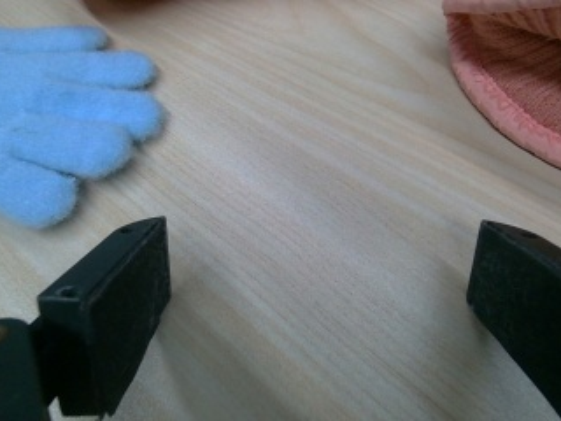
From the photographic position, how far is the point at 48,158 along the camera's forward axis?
0.364ft

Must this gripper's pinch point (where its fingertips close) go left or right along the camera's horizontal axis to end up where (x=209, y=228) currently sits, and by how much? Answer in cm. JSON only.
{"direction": "left", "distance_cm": 3.0}

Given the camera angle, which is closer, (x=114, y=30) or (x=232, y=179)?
(x=232, y=179)

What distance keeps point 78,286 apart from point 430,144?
11.2cm

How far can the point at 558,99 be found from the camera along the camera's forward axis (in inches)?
4.79

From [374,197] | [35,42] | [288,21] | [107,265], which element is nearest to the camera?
[107,265]

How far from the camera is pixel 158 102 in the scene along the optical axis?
0.131 metres

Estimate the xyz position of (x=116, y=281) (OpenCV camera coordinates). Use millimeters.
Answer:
(-29, 12, 67)

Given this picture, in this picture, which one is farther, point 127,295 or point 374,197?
point 374,197

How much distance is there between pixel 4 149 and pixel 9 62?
0.040 meters

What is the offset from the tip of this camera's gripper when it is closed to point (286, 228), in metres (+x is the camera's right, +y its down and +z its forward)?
(-0.007, -0.003, 0.001)

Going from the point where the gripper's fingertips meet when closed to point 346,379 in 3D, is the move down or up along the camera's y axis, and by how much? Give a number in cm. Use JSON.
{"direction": "down", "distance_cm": 3.3}

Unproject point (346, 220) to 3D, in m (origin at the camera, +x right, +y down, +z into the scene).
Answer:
(0.020, 0.003, 0.115)

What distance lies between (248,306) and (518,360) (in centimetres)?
6.2

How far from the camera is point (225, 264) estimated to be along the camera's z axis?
0.108m

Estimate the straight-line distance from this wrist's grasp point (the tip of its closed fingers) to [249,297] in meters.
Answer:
0.025

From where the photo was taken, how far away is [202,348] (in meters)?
0.097

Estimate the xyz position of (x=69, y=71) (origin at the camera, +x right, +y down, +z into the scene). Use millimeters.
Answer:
(-73, -48, 131)

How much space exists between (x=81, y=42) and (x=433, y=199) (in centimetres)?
13.8

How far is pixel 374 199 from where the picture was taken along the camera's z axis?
11.8cm

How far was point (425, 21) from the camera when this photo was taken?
0.159 meters

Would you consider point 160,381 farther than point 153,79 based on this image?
No

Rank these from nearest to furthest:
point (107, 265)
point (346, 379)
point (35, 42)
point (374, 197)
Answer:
point (107, 265) → point (346, 379) → point (374, 197) → point (35, 42)

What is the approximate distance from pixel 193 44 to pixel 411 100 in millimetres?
88

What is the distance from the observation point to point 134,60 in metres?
0.138

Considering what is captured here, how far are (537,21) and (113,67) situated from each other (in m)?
0.136

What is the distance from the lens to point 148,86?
142mm
